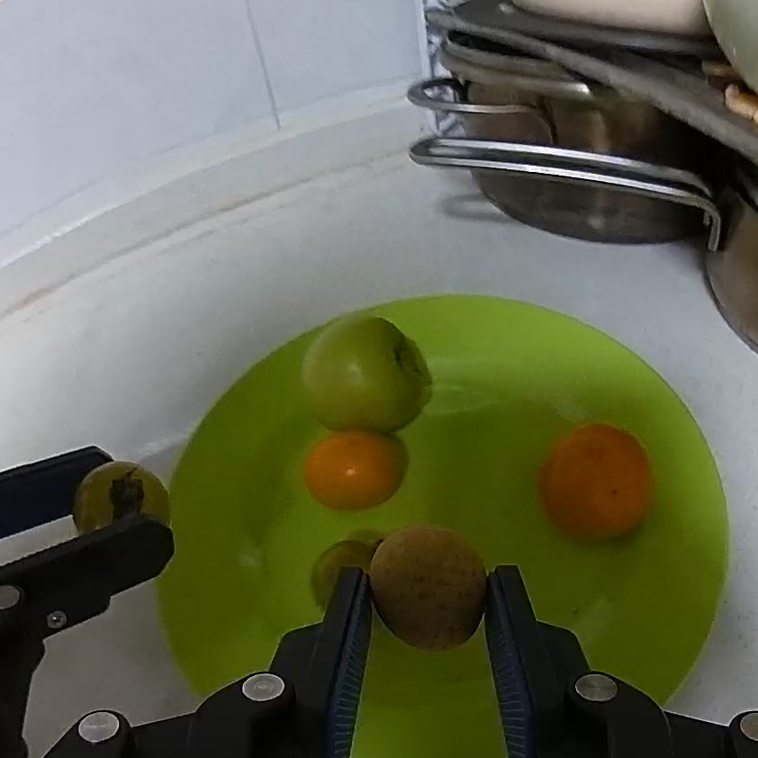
If the small orange fruit near (597, 482) were knocked straight sideways toward the farther of the photo's left and right edges, which edge would it head for, right or left?
Answer: left
Imagine looking back at the camera from the far side of the scene. Would the green fruit near (366, 376) be on your left or right compared to the small orange fruit near (597, 482)?
Answer: right
